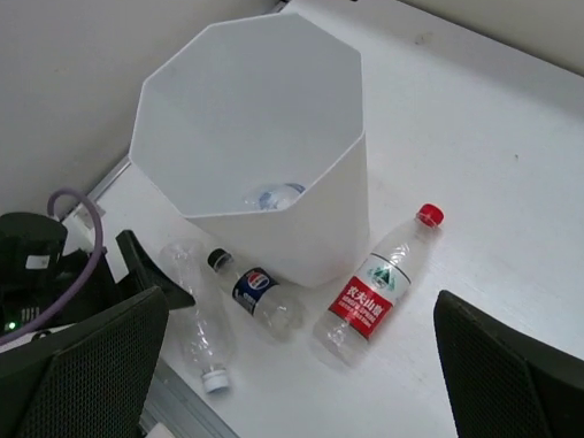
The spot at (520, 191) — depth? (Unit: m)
0.596 m
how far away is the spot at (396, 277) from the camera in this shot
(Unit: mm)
539 mm
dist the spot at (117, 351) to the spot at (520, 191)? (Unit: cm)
60.3 cm
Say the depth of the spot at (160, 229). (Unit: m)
0.717 m
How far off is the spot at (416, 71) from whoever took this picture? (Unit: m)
0.722 m
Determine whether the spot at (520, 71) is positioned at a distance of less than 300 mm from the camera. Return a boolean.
False
